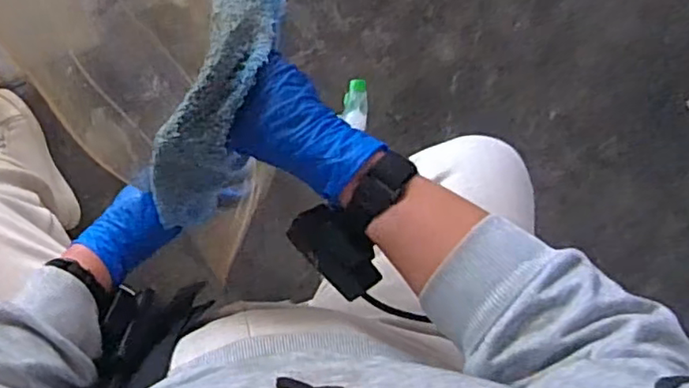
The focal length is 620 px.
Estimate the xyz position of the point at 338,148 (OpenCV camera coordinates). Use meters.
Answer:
(-0.005, -0.029, 0.407)

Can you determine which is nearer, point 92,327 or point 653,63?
point 92,327

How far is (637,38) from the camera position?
1.183m

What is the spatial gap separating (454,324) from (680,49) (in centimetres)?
101.2

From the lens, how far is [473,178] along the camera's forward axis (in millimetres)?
612

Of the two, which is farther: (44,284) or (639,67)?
(639,67)

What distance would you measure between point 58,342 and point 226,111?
0.617 ft

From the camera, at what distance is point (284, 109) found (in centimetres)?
40.8

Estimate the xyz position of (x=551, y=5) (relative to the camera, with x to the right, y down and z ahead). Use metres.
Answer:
(0.342, -0.318, 1.146)

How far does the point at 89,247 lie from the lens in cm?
44.1

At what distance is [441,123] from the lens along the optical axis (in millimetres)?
1101

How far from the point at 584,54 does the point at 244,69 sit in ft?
2.936

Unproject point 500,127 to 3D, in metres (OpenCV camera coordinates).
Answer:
(0.260, -0.112, 1.129)

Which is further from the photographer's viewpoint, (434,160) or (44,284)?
(434,160)

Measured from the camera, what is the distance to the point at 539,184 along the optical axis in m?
1.155

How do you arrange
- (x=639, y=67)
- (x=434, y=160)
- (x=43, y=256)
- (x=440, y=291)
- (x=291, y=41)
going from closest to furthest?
1. (x=440, y=291)
2. (x=43, y=256)
3. (x=434, y=160)
4. (x=291, y=41)
5. (x=639, y=67)

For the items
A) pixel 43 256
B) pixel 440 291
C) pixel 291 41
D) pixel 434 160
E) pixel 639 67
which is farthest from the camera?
pixel 639 67

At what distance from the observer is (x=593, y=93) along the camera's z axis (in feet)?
3.713

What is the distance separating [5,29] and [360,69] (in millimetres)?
565

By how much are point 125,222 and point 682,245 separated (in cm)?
106.4

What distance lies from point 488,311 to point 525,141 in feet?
2.652

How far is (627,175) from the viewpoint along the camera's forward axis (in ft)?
3.807

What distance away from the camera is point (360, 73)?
3.511ft
